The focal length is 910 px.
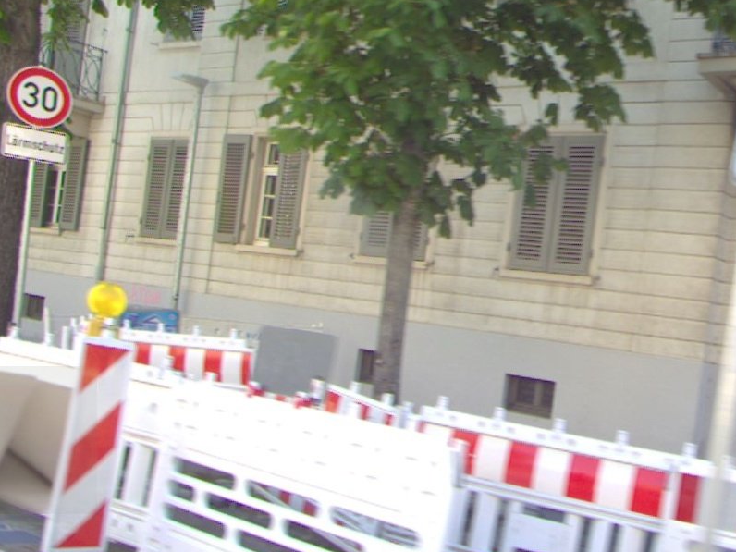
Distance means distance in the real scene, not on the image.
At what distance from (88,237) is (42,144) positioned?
8.10 meters

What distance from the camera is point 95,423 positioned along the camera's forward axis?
5061 millimetres

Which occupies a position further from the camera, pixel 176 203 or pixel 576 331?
pixel 176 203

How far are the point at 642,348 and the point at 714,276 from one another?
117cm

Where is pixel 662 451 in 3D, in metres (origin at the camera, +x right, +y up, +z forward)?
(3.32, -1.92, 9.88)

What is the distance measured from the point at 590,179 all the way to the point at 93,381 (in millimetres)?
7387

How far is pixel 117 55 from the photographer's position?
729 inches

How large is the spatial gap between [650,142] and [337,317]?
529 centimetres

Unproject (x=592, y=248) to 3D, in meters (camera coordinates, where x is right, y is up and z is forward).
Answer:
(2.71, 0.34, 10.83)

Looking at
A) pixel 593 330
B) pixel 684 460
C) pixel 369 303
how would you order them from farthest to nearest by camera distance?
pixel 369 303, pixel 593 330, pixel 684 460

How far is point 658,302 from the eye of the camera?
10164mm

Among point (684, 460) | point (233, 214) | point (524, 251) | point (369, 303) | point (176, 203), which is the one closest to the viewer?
point (684, 460)

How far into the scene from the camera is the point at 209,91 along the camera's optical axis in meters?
16.1

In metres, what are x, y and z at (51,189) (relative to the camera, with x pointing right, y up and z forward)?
(-6.02, 1.59, 19.85)

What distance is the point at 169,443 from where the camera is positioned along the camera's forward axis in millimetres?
5219

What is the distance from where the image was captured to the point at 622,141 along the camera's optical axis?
10737 mm

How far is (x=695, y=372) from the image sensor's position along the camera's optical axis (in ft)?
32.0

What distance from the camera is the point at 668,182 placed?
33.6 feet

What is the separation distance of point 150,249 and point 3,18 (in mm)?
6260

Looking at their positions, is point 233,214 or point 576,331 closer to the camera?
point 576,331

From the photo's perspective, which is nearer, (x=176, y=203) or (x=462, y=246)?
(x=462, y=246)

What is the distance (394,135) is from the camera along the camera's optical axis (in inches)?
276

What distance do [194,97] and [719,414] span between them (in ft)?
34.0
